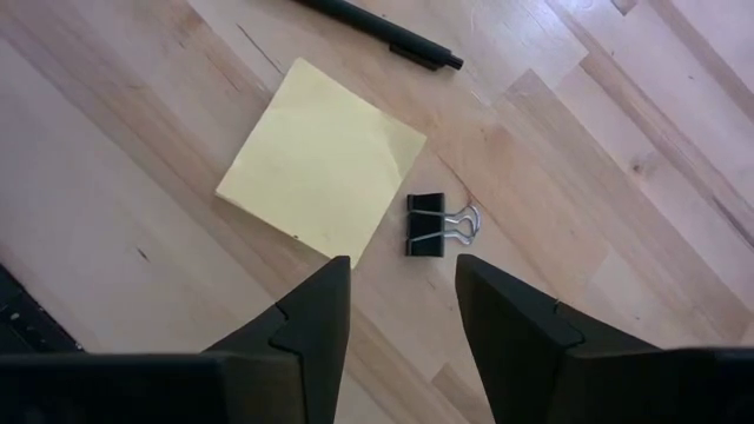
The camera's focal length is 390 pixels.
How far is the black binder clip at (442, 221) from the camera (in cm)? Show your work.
Actual span ≈ 3.1 cm
Endpoints: (442, 193), (442, 254)
Span in pixels = 254 − 193 = 61 px
Depth = focal length × actual span / span in pixels = 390 × 3.1 / 61 = 19.8 cm
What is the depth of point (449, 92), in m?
0.223
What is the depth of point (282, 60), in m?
0.203
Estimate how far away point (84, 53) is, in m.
0.182
